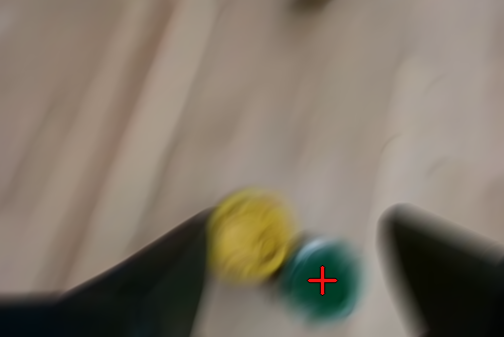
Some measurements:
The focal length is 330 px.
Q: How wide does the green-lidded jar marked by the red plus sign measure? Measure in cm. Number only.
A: 4.5
